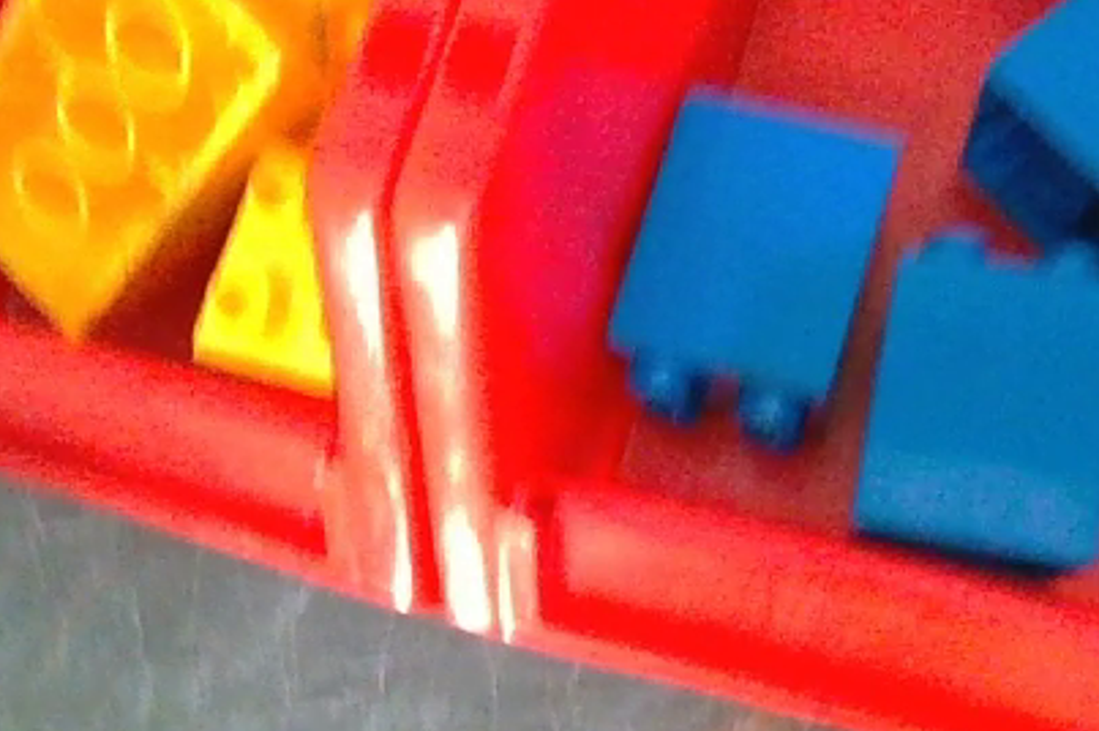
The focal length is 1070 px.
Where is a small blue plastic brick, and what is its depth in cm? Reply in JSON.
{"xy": [1002, 366], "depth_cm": 13.9}
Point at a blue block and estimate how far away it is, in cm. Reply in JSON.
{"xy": [764, 211], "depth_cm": 14.6}
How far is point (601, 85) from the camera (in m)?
0.12
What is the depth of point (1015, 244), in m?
0.17
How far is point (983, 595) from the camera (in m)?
0.12
